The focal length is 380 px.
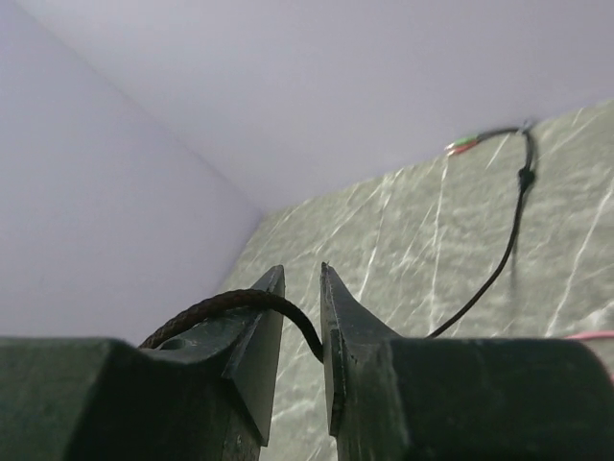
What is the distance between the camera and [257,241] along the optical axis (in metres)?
0.895

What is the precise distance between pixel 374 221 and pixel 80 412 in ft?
1.875

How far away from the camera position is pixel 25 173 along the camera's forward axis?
696 millimetres

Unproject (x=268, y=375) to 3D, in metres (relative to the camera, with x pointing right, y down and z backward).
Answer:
(-0.013, 0.040, -0.104)

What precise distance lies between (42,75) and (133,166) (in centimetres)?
23.4

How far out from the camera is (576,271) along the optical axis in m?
0.317

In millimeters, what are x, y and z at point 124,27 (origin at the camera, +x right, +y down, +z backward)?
(-341, -360, -670)

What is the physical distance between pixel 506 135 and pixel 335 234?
0.299 meters

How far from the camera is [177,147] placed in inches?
34.77

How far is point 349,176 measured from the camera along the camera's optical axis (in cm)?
72.4

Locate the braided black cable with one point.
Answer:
(230, 303)

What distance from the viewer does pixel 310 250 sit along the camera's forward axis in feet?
2.238

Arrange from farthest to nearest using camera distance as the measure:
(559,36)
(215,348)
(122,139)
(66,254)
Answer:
(122,139)
(66,254)
(559,36)
(215,348)

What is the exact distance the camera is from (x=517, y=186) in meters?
0.424

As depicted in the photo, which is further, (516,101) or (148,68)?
(148,68)

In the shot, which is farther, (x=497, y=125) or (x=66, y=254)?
(x=66, y=254)

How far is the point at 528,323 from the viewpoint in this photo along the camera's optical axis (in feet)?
1.045

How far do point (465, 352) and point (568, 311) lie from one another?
33.4cm
